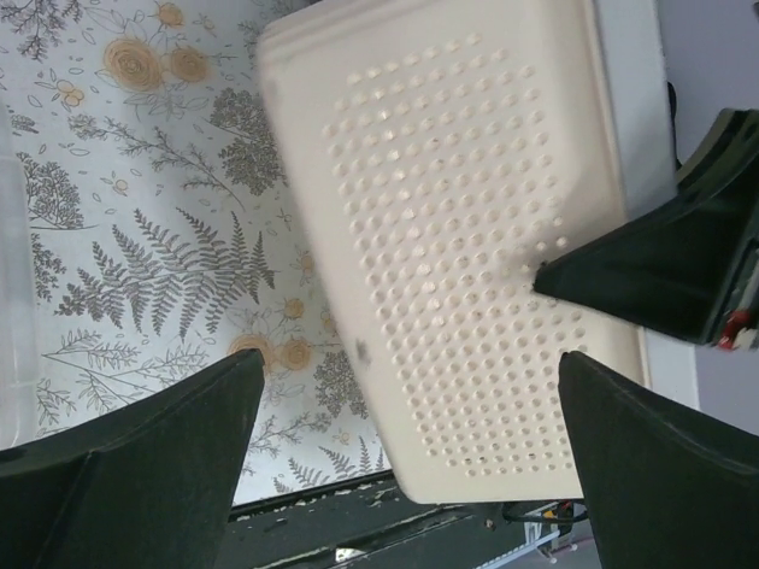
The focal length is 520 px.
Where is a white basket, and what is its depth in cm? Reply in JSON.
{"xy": [436, 99], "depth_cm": 25.1}
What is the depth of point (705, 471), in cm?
7.6
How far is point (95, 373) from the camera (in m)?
0.347
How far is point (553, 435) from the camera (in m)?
0.299
